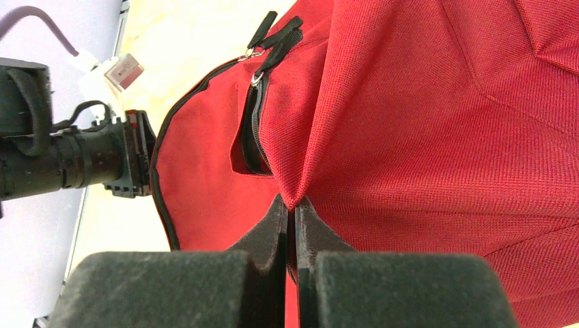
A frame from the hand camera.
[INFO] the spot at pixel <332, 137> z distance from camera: 0.154 metres
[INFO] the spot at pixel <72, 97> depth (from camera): 0.625 metres
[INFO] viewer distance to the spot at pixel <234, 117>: 0.268 metres
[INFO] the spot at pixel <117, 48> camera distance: 0.624 metres
